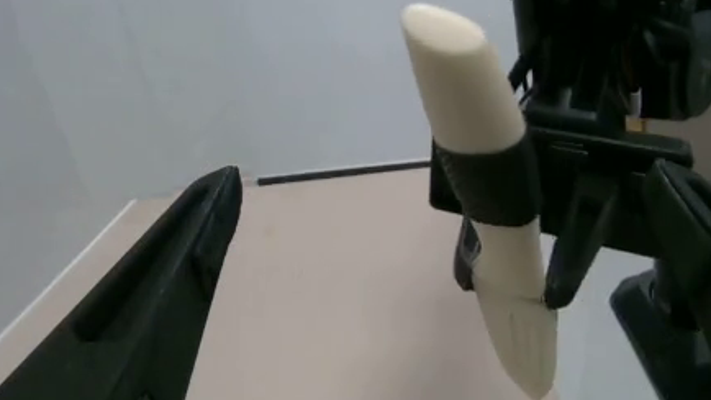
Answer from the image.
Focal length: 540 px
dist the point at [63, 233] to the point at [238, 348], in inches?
16.6in
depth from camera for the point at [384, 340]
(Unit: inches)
20.7in
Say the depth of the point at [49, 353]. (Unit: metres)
0.080m
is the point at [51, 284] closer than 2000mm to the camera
yes
